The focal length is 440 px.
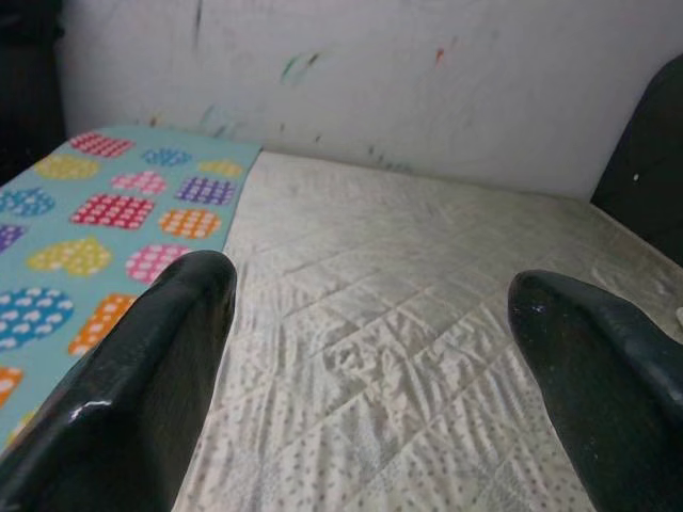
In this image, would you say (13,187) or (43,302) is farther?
(13,187)

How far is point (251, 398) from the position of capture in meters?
0.539

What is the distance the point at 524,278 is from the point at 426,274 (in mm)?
793

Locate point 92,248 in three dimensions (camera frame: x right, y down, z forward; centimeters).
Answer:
(-43.5, -1.9, 74.1)

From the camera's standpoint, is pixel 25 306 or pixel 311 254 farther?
pixel 311 254

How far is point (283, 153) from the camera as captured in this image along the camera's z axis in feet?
4.505

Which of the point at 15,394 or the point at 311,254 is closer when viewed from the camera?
the point at 15,394

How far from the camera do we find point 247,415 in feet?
1.695

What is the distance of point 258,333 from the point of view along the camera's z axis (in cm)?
64.2

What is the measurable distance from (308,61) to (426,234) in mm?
632

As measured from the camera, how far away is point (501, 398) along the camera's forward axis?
62.0 cm

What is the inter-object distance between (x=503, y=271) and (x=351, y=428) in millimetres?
575

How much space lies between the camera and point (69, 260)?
2.307ft

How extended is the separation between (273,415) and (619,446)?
0.501m

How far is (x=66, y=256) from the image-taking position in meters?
0.709

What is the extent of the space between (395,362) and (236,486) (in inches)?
11.27

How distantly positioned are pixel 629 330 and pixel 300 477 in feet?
1.519

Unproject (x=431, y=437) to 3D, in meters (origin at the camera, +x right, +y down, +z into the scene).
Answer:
(0.107, 0.223, 0.538)

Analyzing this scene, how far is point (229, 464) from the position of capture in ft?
1.511

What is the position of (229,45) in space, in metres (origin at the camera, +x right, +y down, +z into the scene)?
(-0.326, -0.602, 1.214)

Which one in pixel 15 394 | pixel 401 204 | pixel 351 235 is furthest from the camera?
pixel 401 204

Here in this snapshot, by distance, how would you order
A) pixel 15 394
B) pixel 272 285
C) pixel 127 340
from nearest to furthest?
pixel 127 340
pixel 15 394
pixel 272 285

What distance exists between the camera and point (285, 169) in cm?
123.5
